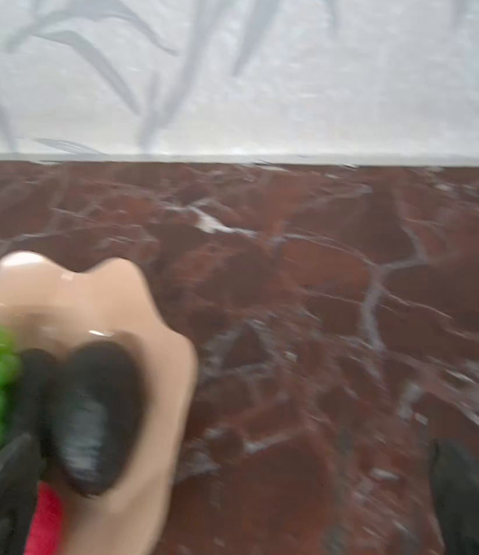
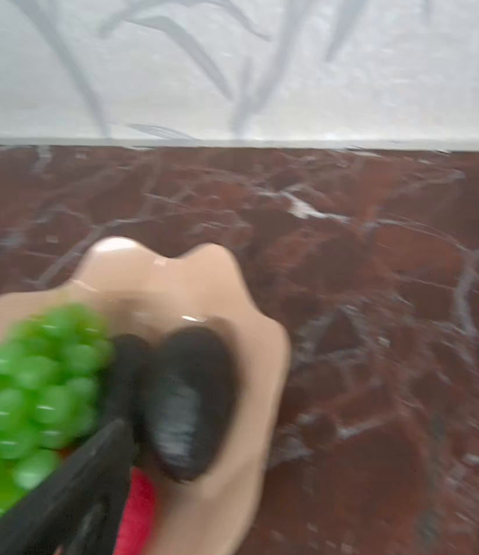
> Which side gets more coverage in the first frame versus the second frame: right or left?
right
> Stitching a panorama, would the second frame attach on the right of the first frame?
no
